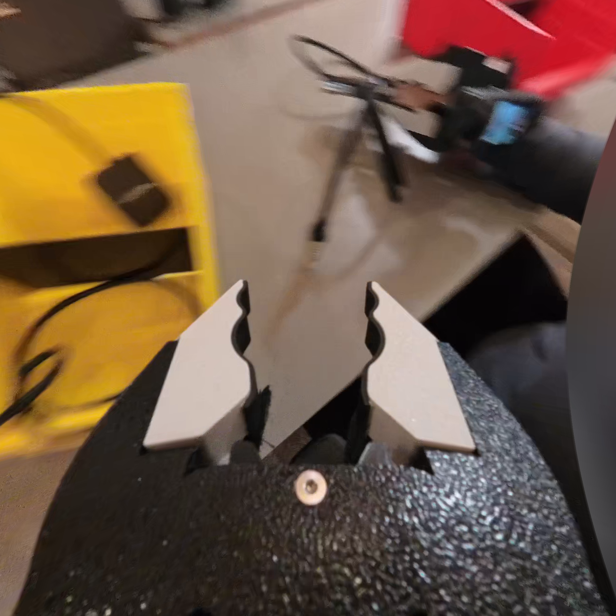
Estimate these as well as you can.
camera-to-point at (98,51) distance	43.8 centimeters
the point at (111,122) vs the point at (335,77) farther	the point at (335,77)
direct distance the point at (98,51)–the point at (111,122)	34.9 centimeters
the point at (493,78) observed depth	27.1 centimeters
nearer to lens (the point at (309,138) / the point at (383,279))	the point at (383,279)
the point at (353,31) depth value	48.2 centimeters
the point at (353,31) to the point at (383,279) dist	51.6 centimeters
